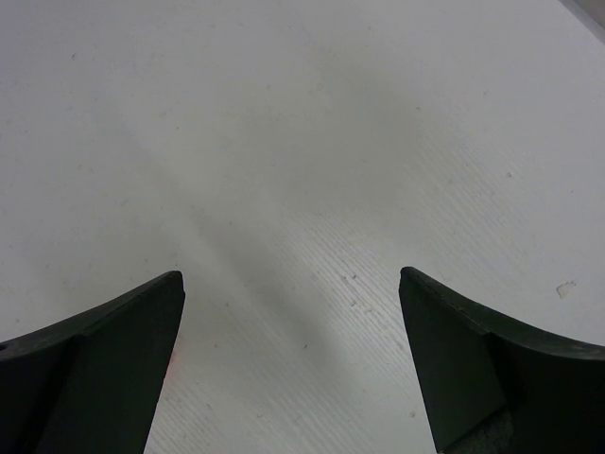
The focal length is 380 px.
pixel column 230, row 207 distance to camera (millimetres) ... 267
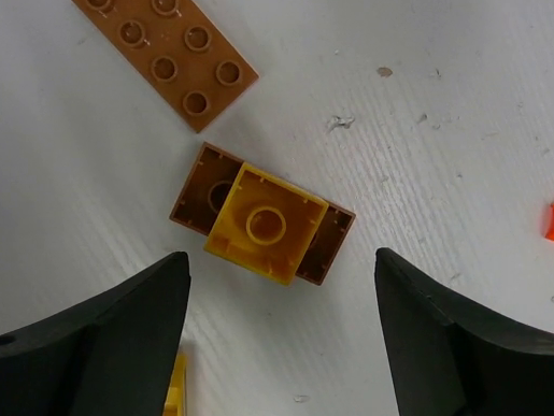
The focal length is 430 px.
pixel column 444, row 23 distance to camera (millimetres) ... 165
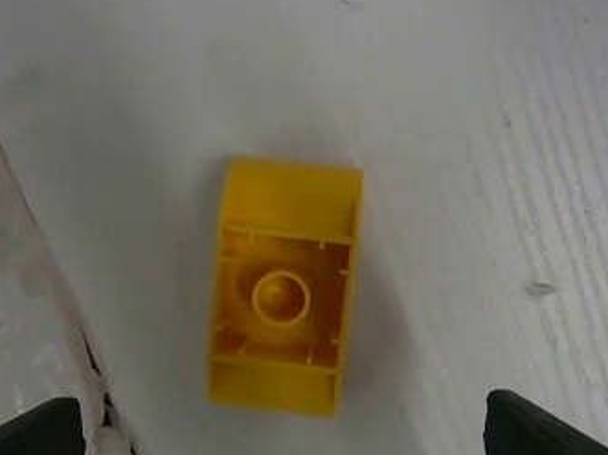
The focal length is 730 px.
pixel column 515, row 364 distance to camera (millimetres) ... 185
